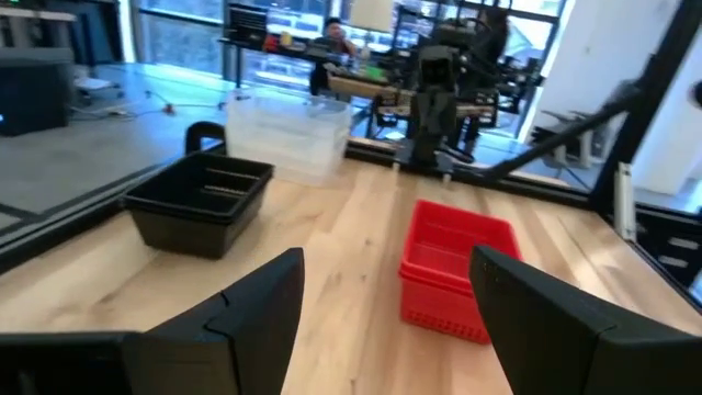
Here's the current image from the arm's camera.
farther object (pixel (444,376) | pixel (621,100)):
pixel (621,100)
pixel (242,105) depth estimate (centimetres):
58.5
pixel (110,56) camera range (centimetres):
440.5
